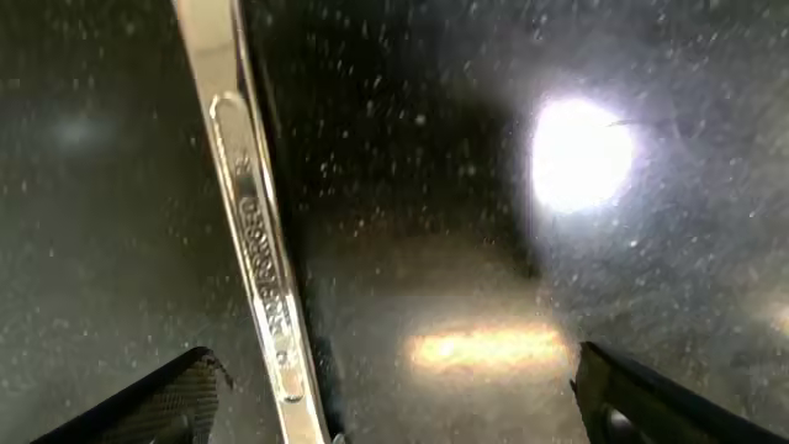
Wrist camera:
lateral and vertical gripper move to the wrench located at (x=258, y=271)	left: 39 mm, up: 10 mm
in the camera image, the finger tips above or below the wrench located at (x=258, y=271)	below
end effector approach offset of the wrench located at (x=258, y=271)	26 mm
